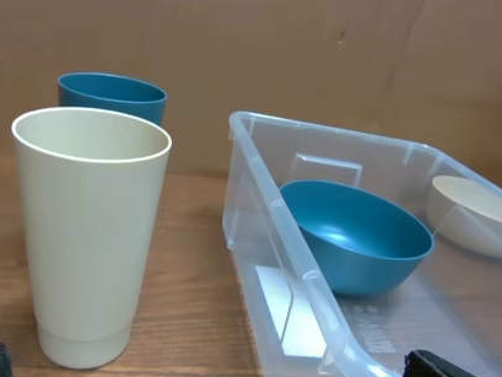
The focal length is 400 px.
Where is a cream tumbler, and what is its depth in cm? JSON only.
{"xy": [76, 253], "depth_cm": 22.6}
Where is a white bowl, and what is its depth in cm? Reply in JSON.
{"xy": [494, 227], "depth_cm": 39.6}
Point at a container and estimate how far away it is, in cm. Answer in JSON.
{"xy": [498, 312], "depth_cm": 37.8}
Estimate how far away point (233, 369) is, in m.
0.31
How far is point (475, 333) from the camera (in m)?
0.40
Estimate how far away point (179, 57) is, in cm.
53.3
